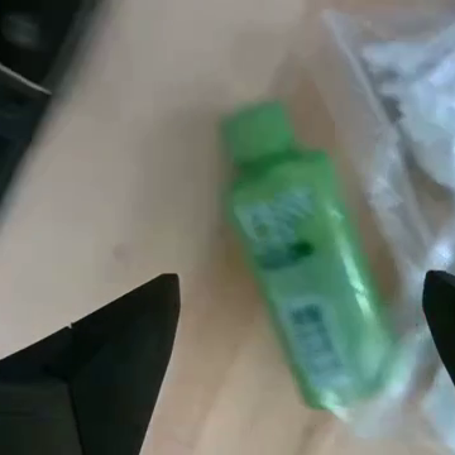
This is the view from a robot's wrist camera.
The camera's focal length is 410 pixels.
| the green bottle grasp width | 3.4cm |
| true length of the green bottle | 9.7cm |
